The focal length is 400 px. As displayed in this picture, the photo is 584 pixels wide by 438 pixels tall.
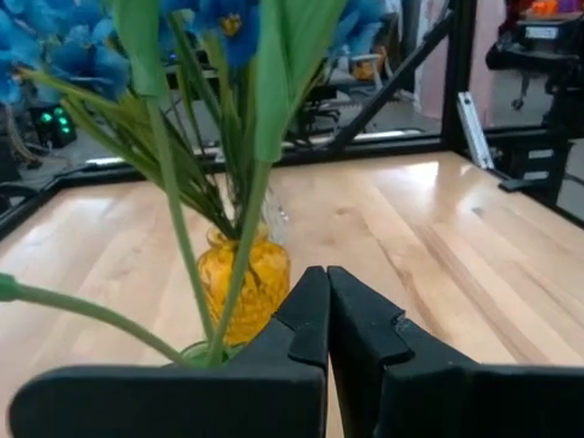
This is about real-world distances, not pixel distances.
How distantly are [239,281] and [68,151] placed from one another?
16.266 ft

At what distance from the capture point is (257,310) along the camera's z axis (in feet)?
0.939

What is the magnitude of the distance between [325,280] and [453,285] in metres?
0.319

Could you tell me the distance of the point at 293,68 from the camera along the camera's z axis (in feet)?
0.356

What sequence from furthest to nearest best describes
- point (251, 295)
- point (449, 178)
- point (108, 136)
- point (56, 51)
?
point (449, 178)
point (251, 295)
point (108, 136)
point (56, 51)

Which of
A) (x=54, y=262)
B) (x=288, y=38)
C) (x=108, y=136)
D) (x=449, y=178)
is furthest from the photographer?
(x=449, y=178)

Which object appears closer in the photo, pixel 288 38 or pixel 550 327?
pixel 288 38

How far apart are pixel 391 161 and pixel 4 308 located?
2.004 feet

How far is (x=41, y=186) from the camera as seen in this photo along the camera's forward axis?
662 mm

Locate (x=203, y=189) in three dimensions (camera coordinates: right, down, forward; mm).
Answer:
(-55, -19, 245)

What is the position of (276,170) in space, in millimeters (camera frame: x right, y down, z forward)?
(-28, -88, 723)

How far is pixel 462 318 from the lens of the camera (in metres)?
0.333

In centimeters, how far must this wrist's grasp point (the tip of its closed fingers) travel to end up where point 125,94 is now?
13.3

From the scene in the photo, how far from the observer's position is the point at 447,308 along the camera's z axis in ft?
1.134

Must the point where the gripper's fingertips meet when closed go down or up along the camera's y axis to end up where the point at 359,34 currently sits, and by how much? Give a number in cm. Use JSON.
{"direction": "up", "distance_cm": 9.8}

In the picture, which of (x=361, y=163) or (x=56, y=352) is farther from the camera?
(x=361, y=163)

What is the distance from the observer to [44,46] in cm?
15.1

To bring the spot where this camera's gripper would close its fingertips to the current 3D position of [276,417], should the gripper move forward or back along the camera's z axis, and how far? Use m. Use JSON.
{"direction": "back", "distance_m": 0.074}

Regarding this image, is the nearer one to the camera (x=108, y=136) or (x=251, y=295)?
(x=108, y=136)

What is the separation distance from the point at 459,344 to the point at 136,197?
53.4 cm

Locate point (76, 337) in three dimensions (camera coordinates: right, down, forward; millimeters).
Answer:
(-192, 106, 347)

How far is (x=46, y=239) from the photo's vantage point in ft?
1.747

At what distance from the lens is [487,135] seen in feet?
2.492

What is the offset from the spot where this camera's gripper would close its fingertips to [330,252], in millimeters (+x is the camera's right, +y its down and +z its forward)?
(34, 18, 339)

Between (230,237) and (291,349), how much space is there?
21.5cm

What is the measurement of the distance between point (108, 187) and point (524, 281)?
2.142 ft

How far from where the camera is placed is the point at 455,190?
579 millimetres
